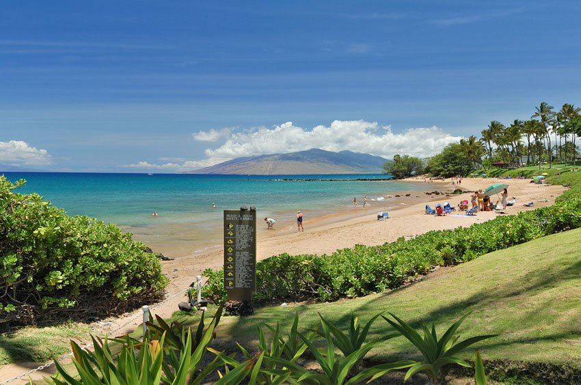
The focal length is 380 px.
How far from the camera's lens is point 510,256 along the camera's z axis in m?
6.37

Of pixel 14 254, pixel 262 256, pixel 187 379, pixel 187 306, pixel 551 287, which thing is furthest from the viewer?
pixel 262 256

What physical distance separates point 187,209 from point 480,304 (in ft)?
121

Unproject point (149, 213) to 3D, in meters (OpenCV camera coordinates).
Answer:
(-13.11, 1.94, 35.44)

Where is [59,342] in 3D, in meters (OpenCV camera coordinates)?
(-3.40, 2.21, 5.61)

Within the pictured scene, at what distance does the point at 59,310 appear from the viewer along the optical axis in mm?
6359

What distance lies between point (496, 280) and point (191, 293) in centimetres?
535

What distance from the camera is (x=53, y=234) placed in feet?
19.4

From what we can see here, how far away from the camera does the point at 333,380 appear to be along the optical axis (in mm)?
2803

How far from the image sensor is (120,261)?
6883 mm

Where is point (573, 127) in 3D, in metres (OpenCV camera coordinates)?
(44.46, -10.27, 60.00)

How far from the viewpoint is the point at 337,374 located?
9.23ft

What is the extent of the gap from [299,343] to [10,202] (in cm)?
502

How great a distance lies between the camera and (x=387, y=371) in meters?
3.05

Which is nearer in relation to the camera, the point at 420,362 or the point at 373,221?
the point at 420,362

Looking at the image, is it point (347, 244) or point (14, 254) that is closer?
point (14, 254)

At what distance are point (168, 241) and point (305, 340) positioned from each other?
18610mm

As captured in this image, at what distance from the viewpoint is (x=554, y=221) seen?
8312mm

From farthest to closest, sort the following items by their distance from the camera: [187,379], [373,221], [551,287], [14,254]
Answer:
[373,221] → [14,254] → [551,287] → [187,379]

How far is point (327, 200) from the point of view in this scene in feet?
164

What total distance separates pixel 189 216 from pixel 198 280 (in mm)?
26536

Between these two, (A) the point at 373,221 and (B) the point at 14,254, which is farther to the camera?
(A) the point at 373,221

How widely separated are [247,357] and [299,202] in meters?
44.2
